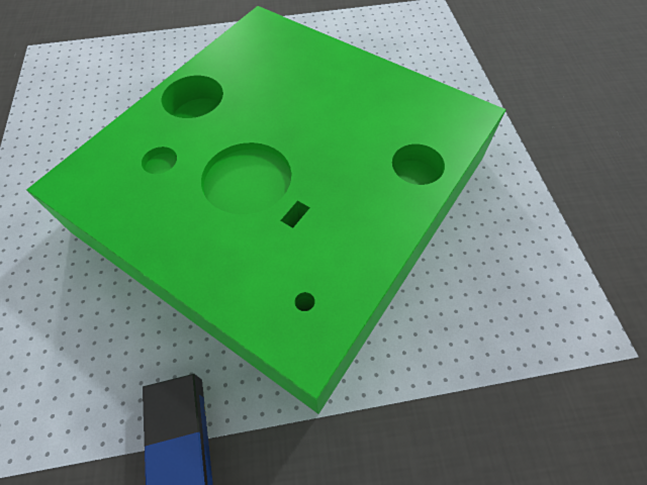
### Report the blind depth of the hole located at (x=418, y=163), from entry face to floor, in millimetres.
15mm

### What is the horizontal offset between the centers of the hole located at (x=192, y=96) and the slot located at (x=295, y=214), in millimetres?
115mm

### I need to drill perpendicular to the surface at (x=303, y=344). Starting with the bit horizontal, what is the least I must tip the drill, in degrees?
90 degrees

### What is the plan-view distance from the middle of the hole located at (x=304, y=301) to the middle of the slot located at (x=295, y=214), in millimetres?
50mm

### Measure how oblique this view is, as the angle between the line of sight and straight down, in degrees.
29 degrees

